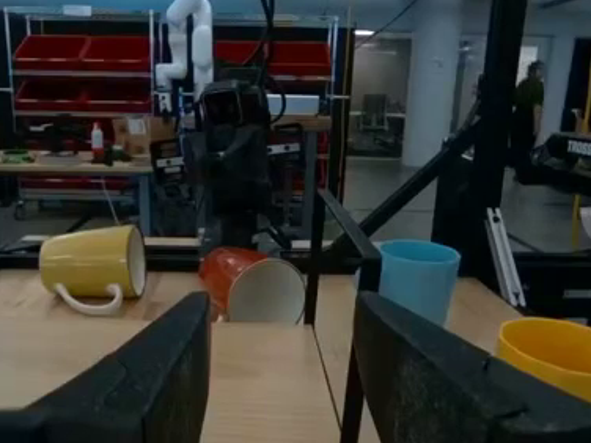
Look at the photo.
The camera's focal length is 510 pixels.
- nearer to lens (the spot at (57, 302) / the spot at (118, 354)): spot at (118, 354)
- distance between the spot at (115, 184) and the spot at (58, 220) (m): 0.620
- sensor-to-spot at (84, 291) distance (m): 0.635
- the spot at (212, 150) z-depth (m): 0.593
- 3D dist the spot at (212, 150) to the spot at (57, 302) (m): 0.289
- the spot at (58, 220) depth (from camera) (m): 3.690
- camera range to the spot at (301, 88) (m): 3.293
- line length the spot at (301, 88) to the spot at (84, 291) (m): 2.835
